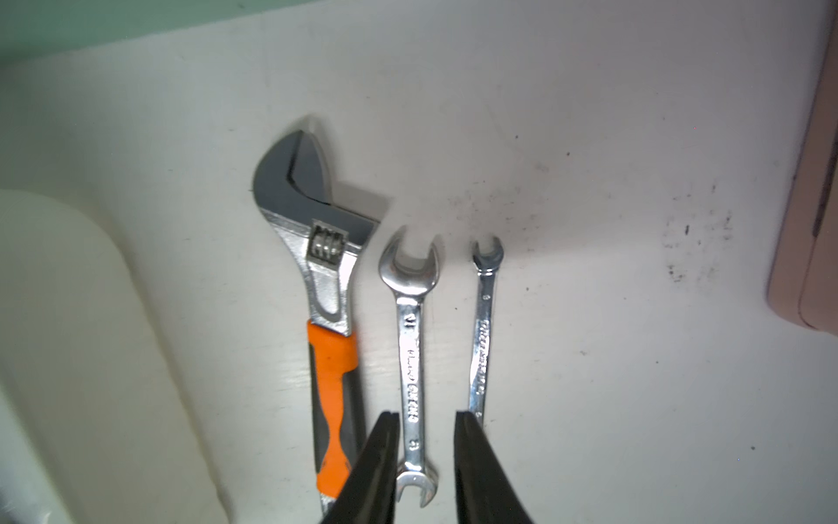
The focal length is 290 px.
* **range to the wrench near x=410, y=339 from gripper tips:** 5.8cm.
